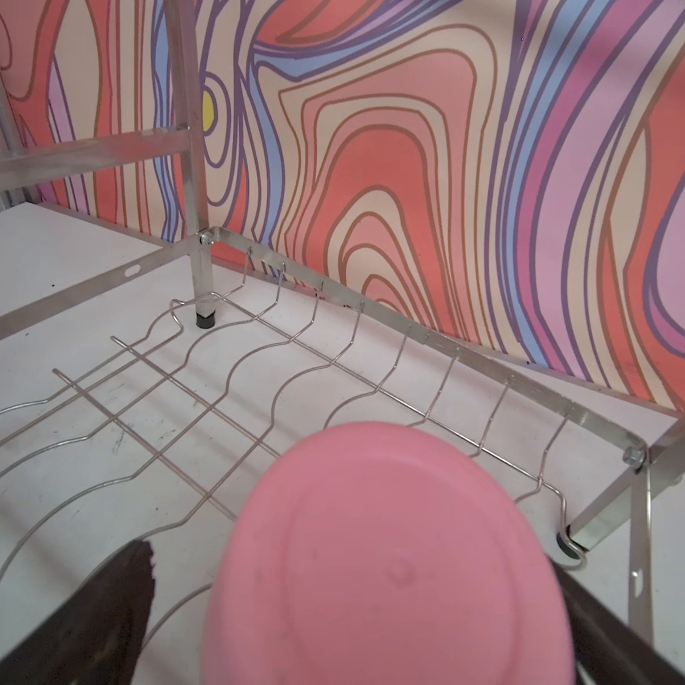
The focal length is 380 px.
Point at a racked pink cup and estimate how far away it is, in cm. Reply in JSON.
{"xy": [385, 576], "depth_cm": 6.7}
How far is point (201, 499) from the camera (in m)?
0.230
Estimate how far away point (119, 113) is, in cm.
40.5
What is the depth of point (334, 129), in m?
0.346
